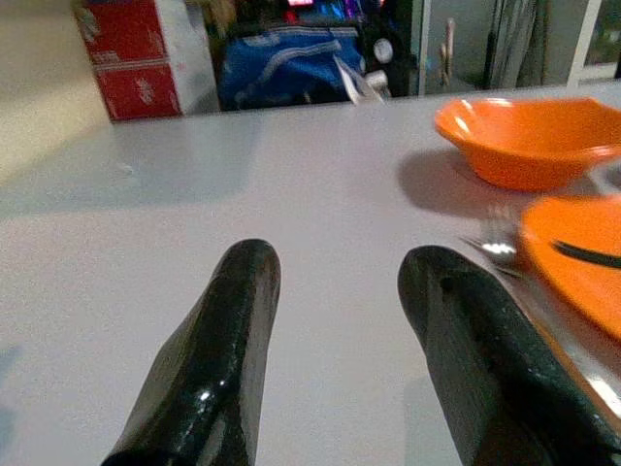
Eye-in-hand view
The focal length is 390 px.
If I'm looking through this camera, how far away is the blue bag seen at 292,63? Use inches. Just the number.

29.6

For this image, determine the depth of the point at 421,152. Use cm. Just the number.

45.0

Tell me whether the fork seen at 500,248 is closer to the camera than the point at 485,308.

No

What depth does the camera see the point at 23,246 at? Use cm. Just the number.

35.3

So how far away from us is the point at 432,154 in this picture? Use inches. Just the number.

17.4

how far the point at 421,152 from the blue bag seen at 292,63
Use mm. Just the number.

413

